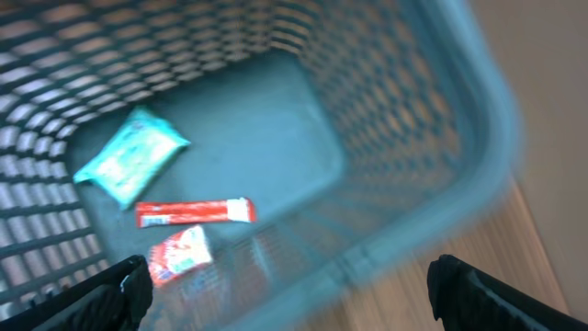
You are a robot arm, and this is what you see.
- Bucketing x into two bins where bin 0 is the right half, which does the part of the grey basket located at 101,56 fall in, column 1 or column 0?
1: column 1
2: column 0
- 1
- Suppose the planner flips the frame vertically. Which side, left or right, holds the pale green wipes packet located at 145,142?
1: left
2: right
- 1
